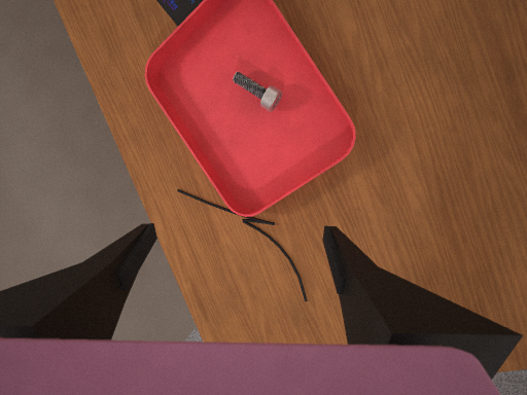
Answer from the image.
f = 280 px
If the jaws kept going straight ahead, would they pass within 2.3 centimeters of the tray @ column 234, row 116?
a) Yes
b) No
b
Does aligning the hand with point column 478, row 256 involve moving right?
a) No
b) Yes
b
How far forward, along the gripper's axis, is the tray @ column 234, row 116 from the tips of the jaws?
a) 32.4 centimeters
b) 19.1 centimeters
a
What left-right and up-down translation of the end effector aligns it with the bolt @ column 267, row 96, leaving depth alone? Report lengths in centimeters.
Right by 0.9 centimeters and up by 0.3 centimeters
